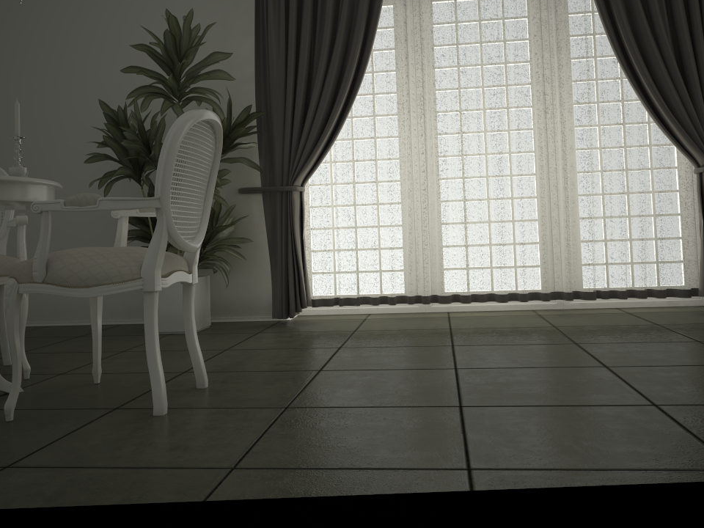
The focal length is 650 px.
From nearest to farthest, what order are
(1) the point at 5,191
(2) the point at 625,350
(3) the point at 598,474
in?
(3) the point at 598,474 < (1) the point at 5,191 < (2) the point at 625,350

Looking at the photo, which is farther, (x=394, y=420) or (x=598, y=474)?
(x=394, y=420)

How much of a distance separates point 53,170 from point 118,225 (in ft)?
8.72

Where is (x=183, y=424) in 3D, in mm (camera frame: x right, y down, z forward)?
(-532, 504, 2105)

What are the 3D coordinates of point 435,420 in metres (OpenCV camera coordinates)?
(0.26, 0.48, 2.03)

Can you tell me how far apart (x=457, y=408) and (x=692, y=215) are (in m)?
3.04

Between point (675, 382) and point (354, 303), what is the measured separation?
250 cm

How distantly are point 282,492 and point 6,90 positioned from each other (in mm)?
4693

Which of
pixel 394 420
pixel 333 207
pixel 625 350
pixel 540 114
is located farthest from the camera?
pixel 333 207

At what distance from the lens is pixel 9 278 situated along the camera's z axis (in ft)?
7.27

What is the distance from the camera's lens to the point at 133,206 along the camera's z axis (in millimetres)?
2160

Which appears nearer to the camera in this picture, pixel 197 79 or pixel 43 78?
pixel 197 79

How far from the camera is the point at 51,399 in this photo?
253cm

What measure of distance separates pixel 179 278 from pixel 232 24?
2961 mm

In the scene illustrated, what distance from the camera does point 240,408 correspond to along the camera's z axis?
2277mm

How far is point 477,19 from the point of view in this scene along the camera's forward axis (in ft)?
14.6

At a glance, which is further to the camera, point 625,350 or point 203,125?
point 625,350

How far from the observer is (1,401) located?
2526 millimetres

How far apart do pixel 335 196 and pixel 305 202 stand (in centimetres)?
23

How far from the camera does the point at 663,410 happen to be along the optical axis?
2.04 metres

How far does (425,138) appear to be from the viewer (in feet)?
14.7

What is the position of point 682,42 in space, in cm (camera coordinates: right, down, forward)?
(214, -143, 407)

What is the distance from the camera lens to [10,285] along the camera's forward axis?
2.20 m
